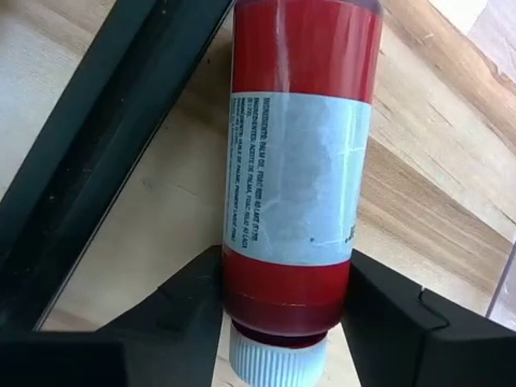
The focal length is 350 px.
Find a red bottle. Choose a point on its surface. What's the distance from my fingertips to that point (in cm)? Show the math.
Where the fingertips would meet: at (281, 257), depth ≈ 11.0 cm
Red bottle: at (299, 161), depth ≈ 7.1 cm
Forward = object depth - fingertip depth = 7.1 - 11.0 = -3.9 cm
Right of the fingertips ≈ 0.0 cm
Down from the fingertips ≈ -2.6 cm
Distance = sqrt(forward^2 + right^2 + down^2) = sqrt((-3.9)^2 + 0.0^2 + (-2.6)^2) = 4.7 cm
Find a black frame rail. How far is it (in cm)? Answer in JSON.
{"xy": [63, 184], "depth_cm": 8.9}
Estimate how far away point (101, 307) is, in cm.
10.4
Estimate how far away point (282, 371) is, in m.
0.084
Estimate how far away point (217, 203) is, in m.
0.103
